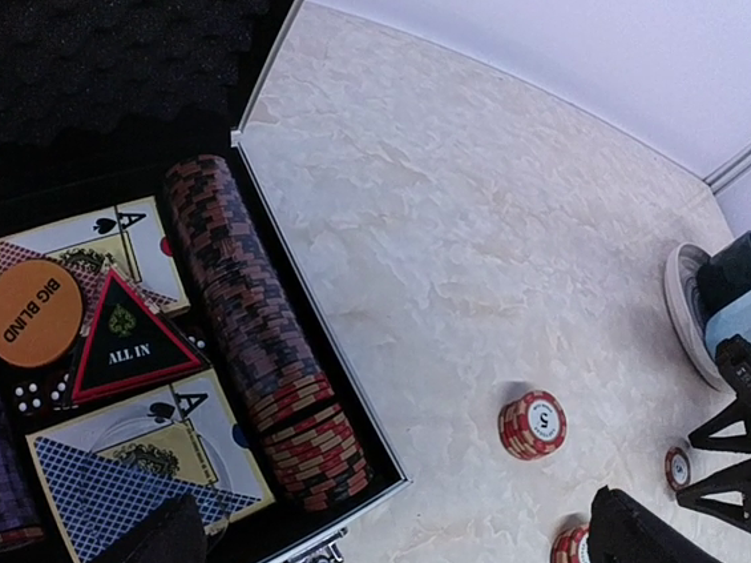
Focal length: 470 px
Question: In this image, how far are the gripper's fingertips from the orange disc at 33,302?
Options: 8.6 cm | 4.2 cm | 17.3 cm
Answer: 17.3 cm

Question: How far forward must the end effector still travel before its fingertips come level with the black triangular marker at 130,352?
Options: 8.9 cm | 12.7 cm
Answer: 8.9 cm

Question: How far across, left or right, is the black triangular marker at 130,352 from the jaws?
Options: 11.1 cm to the left | 11.1 cm to the right
Answer: 11.1 cm to the left

